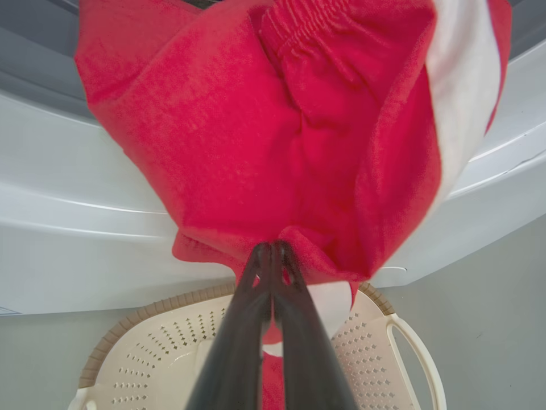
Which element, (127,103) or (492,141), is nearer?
(127,103)

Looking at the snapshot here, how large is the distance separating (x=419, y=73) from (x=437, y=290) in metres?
0.474

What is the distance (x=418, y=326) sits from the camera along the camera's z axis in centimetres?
42.5

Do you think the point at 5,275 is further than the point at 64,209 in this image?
Yes

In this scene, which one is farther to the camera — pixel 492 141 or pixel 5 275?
pixel 5 275

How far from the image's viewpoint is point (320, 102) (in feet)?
0.371

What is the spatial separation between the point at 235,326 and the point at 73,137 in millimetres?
130

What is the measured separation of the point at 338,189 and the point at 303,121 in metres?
0.033

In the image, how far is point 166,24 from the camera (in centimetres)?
11.4

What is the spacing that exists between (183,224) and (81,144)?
2.94 inches

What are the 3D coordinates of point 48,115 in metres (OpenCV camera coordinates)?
(-0.101, -0.040, 0.123)

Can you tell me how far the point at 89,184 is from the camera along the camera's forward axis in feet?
0.545

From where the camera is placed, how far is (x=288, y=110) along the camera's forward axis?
0.117m

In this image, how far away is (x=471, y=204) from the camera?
0.739 ft

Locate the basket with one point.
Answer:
[161,353]

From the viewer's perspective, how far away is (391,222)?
0.098 m

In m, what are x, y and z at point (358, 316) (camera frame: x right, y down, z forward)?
(0.097, 0.128, 0.319)

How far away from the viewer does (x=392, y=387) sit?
0.280 meters
